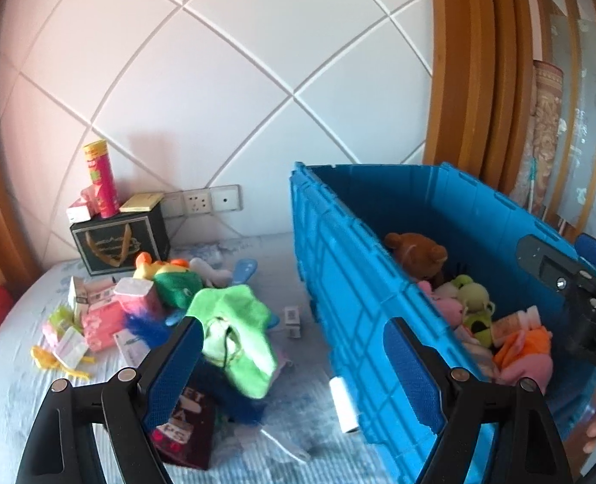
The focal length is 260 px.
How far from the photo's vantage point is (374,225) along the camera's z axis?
0.619 meters

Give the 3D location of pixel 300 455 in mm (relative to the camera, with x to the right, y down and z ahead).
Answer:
(5, 328, 310)

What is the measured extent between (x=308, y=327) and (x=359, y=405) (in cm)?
25.9

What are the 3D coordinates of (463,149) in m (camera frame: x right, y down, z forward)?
(0.551, -0.312, 0.718)

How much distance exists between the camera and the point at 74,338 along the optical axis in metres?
0.408

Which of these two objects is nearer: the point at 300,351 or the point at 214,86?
the point at 300,351

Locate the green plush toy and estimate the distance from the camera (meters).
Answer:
(235, 332), 0.381 meters

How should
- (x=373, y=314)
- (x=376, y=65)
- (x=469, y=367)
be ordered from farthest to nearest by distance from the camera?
(x=376, y=65)
(x=373, y=314)
(x=469, y=367)

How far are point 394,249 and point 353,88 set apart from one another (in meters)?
0.483

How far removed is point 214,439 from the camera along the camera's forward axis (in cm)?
32.7

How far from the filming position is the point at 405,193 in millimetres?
602

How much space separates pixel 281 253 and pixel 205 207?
271 millimetres

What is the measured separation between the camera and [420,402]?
71 millimetres

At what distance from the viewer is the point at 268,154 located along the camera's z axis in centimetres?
73.2

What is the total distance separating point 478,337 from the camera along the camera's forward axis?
1.220 feet

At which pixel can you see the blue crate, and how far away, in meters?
(342, 279), 0.305 meters

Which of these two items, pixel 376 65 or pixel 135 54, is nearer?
pixel 135 54

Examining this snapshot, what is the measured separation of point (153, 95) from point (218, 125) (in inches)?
8.31

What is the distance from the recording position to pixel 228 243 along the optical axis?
2.666 ft
